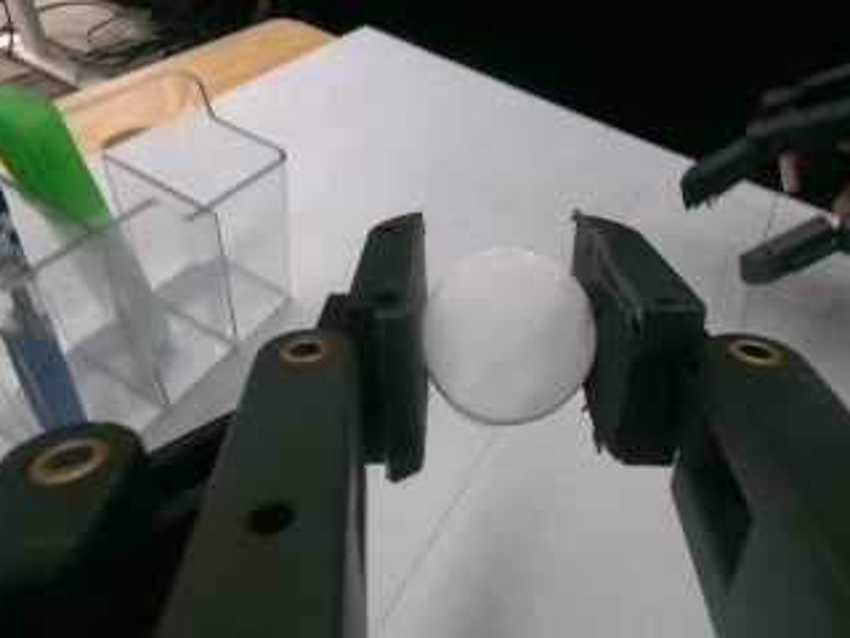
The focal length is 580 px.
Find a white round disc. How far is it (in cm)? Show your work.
Location: (508, 312)
Edge pixels: (511, 251), (511, 424)
Size in the image = 424 - 251 = 173 px
True size ≈ 3.0 cm
Depth = focal length * true size / size in the image = 580 * 3.0 / 173 = 10.1 cm
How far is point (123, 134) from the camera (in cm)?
23.0
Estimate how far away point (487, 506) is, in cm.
24.0
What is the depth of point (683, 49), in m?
0.962
